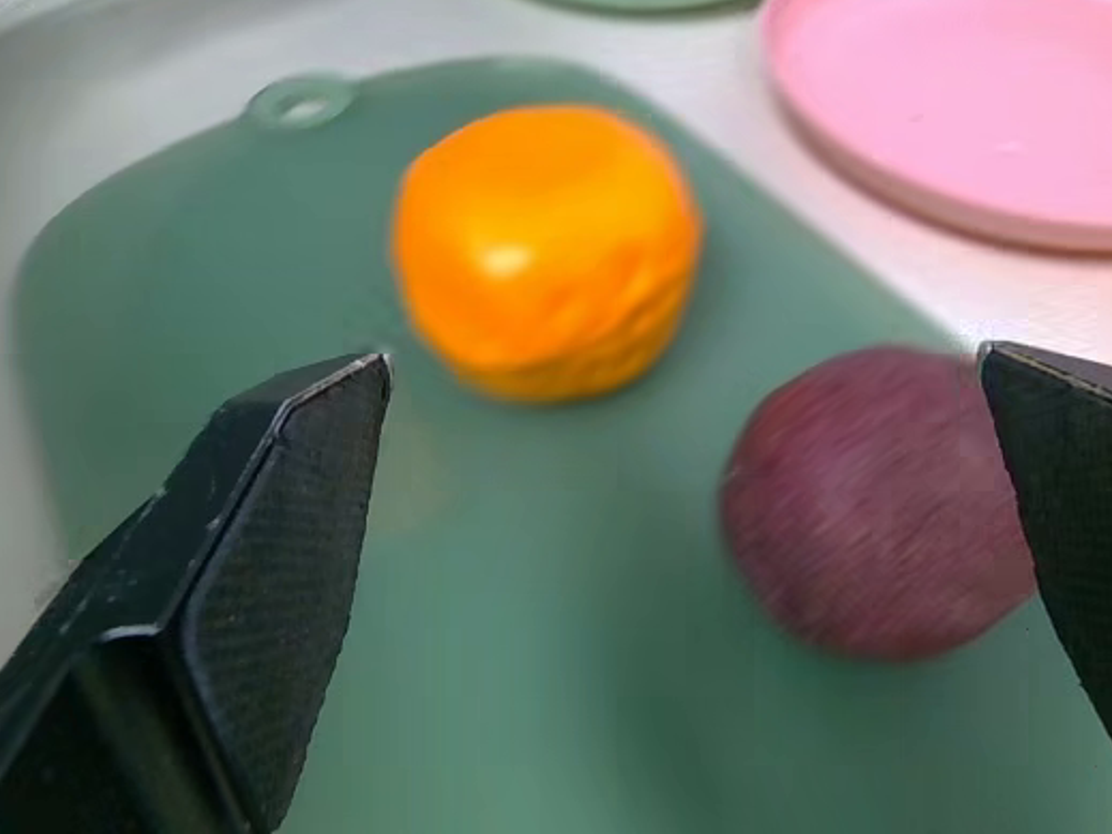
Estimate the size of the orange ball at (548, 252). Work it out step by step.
Real span ≈ 7.1 cm
Edge pixels: (391, 252), (697, 252)
Span in pixels = 697 - 391 = 306 px
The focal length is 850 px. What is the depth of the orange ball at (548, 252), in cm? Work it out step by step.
Depth = focal length * real span / span in pixels = 850 * 7.1 / 306 = 19.7 cm
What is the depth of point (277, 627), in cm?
6.8
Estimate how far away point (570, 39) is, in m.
0.341
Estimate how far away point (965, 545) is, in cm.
14.9
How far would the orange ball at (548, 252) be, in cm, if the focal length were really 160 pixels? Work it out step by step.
Depth = focal length * real span / span in pixels = 160 * 7.1 / 306 = 3.7 cm
